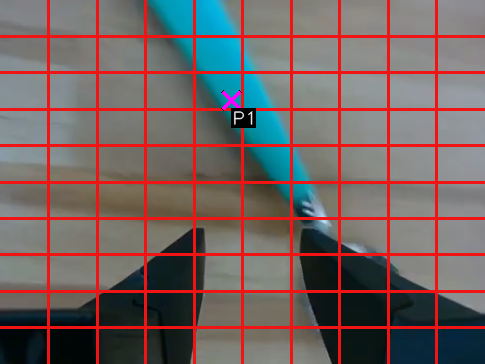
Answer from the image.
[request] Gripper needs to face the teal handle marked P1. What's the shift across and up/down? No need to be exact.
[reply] 1 centimeter left and 5 centimeters up to line up with the teal handle marked P1.
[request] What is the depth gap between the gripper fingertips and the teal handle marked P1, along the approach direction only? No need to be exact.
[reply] Roughly 1 centimeter ahead of the tips.
